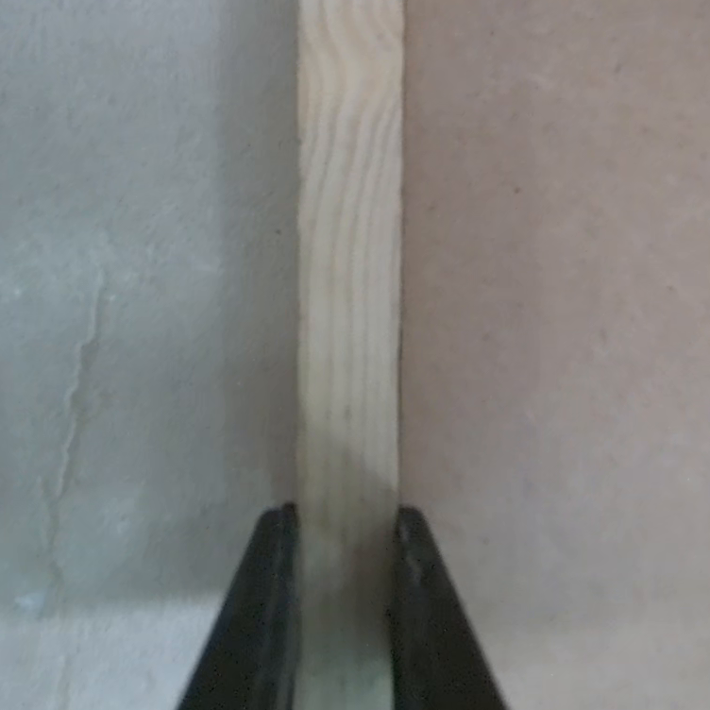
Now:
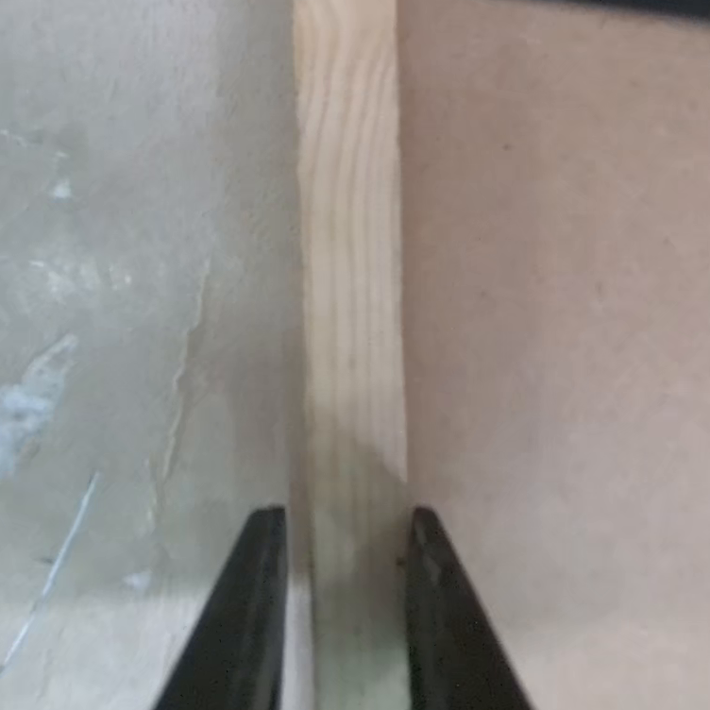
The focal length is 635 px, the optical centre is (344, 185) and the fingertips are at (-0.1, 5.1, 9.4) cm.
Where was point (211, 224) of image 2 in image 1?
[105, 235]
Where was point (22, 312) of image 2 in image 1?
out of view
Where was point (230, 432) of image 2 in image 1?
[125, 450]
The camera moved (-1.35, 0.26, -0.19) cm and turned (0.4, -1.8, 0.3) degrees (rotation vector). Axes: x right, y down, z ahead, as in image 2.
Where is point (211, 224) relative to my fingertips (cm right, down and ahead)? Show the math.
Match in image 1: (105, 235)
Lens distortion: small
Corrected for the turn = (105, 235) rotated by (-0.4, 1.8, -0.3) degrees = (128, 240)
Parallax in x = 128 − 211 = -83 px
Pixels from centre = 128 − 344 = -216 px
Depth = (focal length × move right − pixels from centre × move ahead) / parallax = (635 × (-1.35) − (-216) × (-0.19)) / (-83) = (-857.25 − 41.04) / (-83) = -898.29 / (-83) = 10.8 cm
Right of the camera = (x − centre x) × depth / focal length = (211 − 344) × 10.8 / 635 = -2.3 cm
Down from the camera = (y − centre y) × depth / focal length = (224 − 185) × 10.8 / 635 = 0.7 cm
From the fingertips = (right, down, depth) − fingertips = (-2.3, 0.7, 10.8) − (-0.1, 5.1, 9.4) = (-2.2, -4.4, 1.4) cm
Is that point where the fingertips would close? no
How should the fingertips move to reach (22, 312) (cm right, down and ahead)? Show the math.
Match in image 1: out of view, so can't triangulate
Depth ≈ 10.8 cm
Right of the camera ≈ -5.5 cm
Down from the camera ≈ 2.0 cm
From the fingertips = (right, down, depth) − fingertips = (-5.5, 2.0, 10.8) − (-0.1, 5.1, 9.4) = (-5.4, -3.1, 1.4) cm
Is that point where the fingertips would close? no
